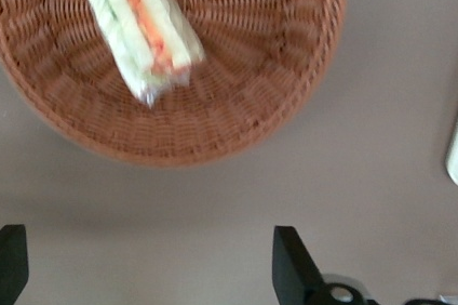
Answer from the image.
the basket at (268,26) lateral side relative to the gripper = right
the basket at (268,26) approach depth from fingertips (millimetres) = 239
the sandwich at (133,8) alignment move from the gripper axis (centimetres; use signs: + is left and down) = (+2.4, -9.2)
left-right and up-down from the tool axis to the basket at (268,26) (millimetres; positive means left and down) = (-91, -79)
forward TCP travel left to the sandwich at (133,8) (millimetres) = 155
